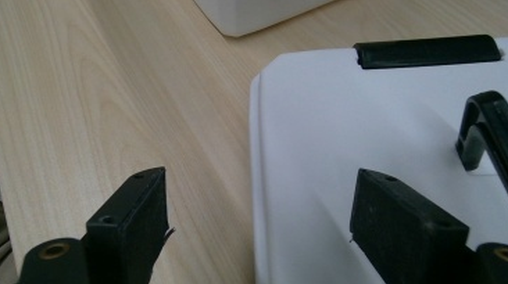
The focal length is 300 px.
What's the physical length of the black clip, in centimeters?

6.8 centimetres

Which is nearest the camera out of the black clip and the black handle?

the black handle

